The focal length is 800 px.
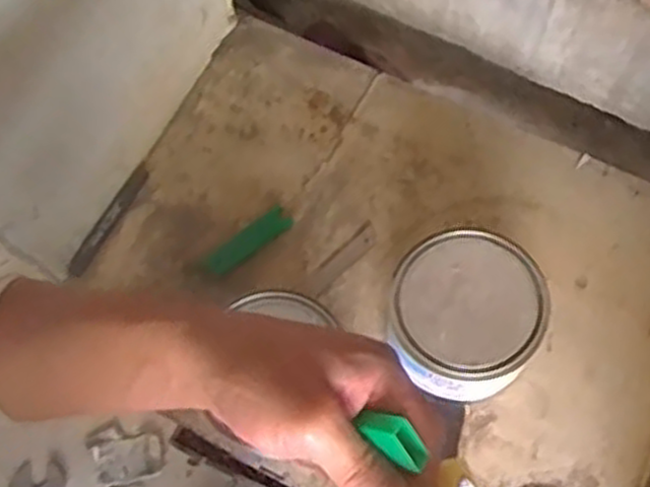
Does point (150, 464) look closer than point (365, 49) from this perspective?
No

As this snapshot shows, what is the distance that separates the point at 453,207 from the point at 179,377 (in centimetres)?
50.2

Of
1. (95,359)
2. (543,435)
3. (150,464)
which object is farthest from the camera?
(150,464)

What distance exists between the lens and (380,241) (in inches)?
31.39

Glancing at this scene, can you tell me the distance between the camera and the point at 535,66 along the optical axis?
81.2cm

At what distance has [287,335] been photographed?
34.1 centimetres

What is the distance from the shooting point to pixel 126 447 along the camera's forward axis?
4.548ft

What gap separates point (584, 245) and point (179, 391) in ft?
1.774

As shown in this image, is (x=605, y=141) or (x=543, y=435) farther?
(x=605, y=141)

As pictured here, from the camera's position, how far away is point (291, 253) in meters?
0.789

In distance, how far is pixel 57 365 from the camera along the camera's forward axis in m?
0.382

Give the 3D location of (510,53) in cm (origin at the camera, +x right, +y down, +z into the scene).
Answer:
(18.9, -19.4, 81.8)

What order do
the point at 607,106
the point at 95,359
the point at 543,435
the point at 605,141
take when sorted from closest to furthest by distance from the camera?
1. the point at 95,359
2. the point at 543,435
3. the point at 607,106
4. the point at 605,141

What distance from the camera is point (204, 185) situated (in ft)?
2.691

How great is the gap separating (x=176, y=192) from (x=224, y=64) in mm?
163

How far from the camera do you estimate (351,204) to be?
0.810 metres

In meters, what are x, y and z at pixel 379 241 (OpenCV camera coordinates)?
(0.054, -0.002, 0.797)

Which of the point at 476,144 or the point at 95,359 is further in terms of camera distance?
the point at 476,144

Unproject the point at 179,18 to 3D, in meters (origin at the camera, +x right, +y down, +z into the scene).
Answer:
(-0.141, -0.218, 0.773)

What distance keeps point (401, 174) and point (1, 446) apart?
0.954m

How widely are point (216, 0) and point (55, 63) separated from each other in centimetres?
25.5

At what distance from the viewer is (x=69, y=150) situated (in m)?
0.696

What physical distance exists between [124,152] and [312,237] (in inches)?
7.91
